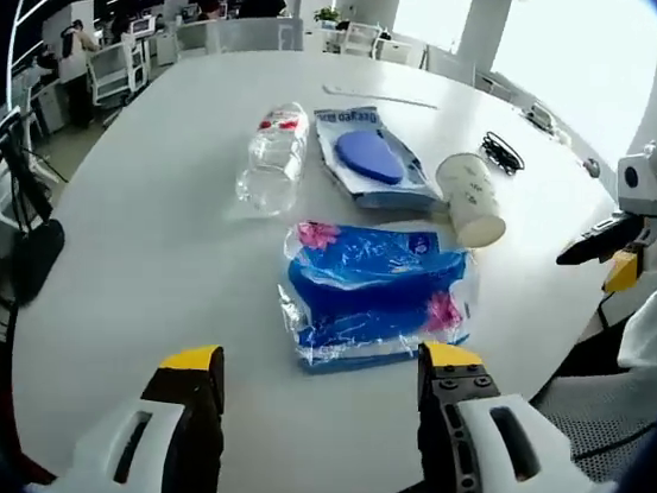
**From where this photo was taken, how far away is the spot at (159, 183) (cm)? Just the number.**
21.9

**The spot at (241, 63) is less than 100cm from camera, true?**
yes

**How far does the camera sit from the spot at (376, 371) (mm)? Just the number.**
148

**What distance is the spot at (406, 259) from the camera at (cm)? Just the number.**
19.9

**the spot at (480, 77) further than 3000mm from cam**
no

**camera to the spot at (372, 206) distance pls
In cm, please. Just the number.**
22.0

